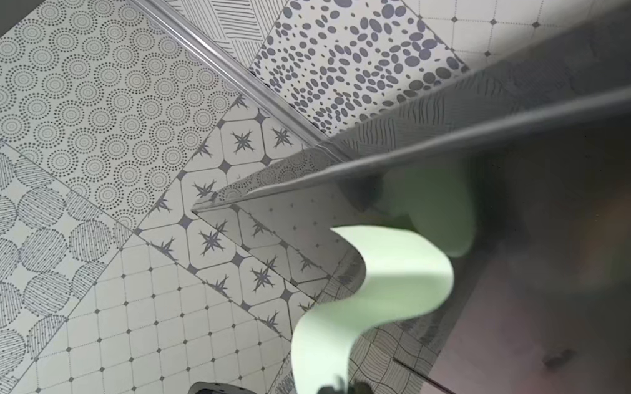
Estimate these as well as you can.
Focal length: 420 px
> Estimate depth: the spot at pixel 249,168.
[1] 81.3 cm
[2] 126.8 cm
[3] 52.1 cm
[1]
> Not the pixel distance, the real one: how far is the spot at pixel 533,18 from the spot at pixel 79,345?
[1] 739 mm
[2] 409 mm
[1]
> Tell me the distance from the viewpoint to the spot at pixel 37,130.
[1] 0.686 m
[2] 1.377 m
[1]
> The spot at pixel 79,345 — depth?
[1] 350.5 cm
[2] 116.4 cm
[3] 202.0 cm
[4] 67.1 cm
[4]
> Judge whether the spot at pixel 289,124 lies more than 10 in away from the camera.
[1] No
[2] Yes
[2]
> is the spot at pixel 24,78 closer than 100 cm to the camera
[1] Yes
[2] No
[1]
